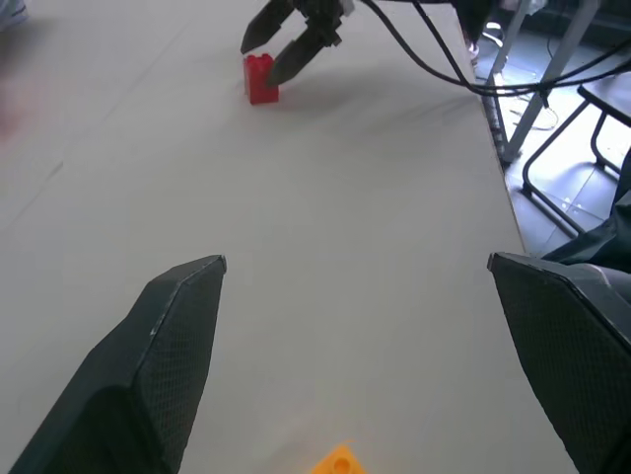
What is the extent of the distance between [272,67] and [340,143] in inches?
4.09

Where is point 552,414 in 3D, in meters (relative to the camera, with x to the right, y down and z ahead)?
(0.046, 0.034, 0.074)

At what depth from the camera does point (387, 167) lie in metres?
0.331

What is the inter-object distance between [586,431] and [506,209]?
26.4cm

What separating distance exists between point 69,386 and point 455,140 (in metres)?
0.363

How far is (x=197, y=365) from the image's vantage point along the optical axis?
0.077m

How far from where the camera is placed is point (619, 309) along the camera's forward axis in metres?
0.065

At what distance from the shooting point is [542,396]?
7.8cm

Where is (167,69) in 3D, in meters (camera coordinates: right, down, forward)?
(-0.169, -0.192, 0.438)

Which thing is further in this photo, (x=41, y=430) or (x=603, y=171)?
(x=603, y=171)

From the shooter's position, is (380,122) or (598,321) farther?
(380,122)

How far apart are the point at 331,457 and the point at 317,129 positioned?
0.905 ft

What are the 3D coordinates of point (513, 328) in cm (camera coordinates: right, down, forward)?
(4.6, 2.1, 9.0)

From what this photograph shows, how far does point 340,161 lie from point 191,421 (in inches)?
11.21

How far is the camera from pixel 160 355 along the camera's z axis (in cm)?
6.2

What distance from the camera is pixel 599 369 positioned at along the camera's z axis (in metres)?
0.063

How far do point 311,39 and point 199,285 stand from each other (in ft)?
1.131

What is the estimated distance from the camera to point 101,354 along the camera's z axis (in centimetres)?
6.1

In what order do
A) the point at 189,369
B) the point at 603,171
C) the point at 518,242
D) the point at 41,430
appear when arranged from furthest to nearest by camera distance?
the point at 603,171 → the point at 518,242 → the point at 189,369 → the point at 41,430

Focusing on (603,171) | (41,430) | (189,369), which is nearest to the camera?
(41,430)

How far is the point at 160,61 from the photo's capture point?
452 mm

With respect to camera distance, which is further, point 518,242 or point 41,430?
point 518,242

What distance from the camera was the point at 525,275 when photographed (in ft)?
0.278
